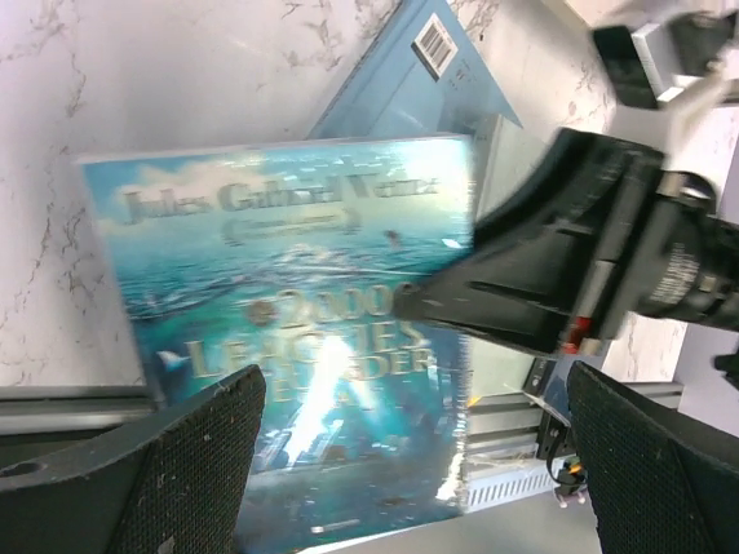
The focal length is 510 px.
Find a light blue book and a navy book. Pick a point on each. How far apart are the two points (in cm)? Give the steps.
Light blue book: at (420, 83), depth: about 35.5 cm
Navy book: at (265, 257), depth: about 21.5 cm
Offset in the image plane: about 15.4 cm
Depth offset = 35.5 - 21.5 = 14.0 cm
Straight-line distance = sqrt(offset in the image plane^2 + depth offset^2) = sqrt(15.4^2 + 14.0^2) = 20.8 cm
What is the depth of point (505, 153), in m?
0.380
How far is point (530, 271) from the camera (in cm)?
23.0
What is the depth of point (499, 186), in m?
0.384
